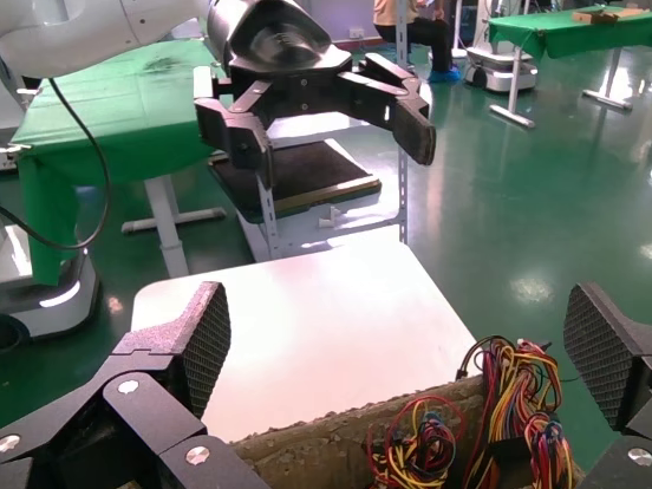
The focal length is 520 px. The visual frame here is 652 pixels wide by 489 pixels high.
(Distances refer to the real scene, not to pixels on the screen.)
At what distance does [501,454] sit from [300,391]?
45.0 centimetres

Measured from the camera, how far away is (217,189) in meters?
3.11

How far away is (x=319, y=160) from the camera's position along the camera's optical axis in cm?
221.4

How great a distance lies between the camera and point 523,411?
0.40m

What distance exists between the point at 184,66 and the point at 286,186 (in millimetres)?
553

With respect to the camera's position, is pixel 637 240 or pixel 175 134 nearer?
pixel 175 134

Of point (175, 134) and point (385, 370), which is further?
point (175, 134)

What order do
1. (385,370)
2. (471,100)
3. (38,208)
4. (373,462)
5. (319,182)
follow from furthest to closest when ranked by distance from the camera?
(471,100)
(319,182)
(38,208)
(385,370)
(373,462)

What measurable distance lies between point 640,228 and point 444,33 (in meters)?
3.20

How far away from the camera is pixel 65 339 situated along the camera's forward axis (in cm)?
203.1

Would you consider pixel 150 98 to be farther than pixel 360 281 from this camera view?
Yes

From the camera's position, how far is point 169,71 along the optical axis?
6.070 ft

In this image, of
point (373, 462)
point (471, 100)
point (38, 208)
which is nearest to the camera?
point (373, 462)

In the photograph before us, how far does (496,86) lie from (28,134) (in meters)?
4.14

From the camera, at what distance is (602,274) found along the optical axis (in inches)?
86.20

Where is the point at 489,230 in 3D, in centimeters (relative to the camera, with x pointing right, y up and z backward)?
(83.6, 6.8, -258.0)

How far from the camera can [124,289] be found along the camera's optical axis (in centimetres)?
229.1

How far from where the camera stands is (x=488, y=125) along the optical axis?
3.88 m

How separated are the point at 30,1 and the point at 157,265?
2.01 metres

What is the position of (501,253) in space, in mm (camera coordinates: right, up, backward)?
(833, -43, -2389)

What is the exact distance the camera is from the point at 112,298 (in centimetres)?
224.1

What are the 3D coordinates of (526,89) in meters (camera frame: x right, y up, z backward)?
(1.837, 1.421, -4.645)

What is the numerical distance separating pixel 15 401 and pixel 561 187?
2.82 metres
